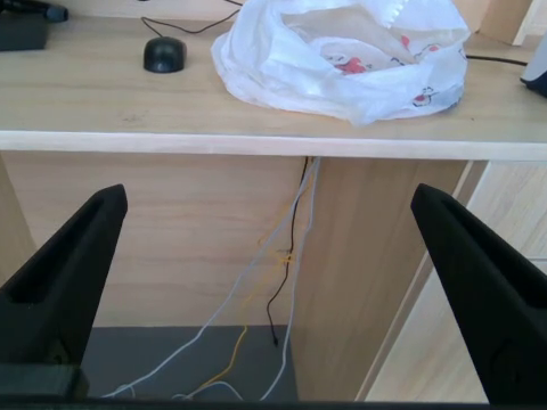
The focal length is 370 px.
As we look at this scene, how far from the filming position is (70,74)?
410 millimetres

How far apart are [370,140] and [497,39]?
1.557ft

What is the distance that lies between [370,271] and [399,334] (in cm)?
10.6

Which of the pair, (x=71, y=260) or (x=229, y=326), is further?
(x=229, y=326)

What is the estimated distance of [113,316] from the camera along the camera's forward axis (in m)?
1.124

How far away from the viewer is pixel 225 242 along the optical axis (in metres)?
0.971

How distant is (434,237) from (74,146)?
292 millimetres

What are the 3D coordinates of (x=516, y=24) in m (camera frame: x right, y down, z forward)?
(0.404, -0.302, 0.647)

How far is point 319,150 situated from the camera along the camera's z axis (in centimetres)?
33.9

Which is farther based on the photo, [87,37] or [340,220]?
[340,220]

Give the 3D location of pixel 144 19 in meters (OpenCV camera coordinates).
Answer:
(-0.230, -0.328, 0.635)

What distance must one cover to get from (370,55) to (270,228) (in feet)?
1.759

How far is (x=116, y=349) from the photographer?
3.528ft

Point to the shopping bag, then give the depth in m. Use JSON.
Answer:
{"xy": [348, 57], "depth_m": 0.494}

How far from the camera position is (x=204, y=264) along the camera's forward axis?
3.330 ft

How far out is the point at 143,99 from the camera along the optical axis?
367mm

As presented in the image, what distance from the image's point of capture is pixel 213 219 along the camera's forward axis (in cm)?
92.0

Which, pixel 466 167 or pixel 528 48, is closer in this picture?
pixel 466 167
